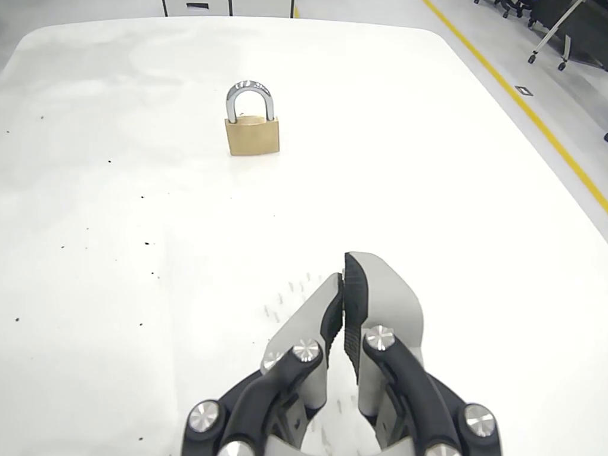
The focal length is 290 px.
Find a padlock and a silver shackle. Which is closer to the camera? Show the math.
Padlock: at (248, 135), depth ≈ 24.2 cm
Silver shackle: at (248, 84), depth ≈ 21.0 cm
Compare the depths: 21.0 < 24.2
Answer: silver shackle
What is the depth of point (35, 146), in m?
0.233
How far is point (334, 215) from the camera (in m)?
0.238
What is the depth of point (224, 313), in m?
0.186
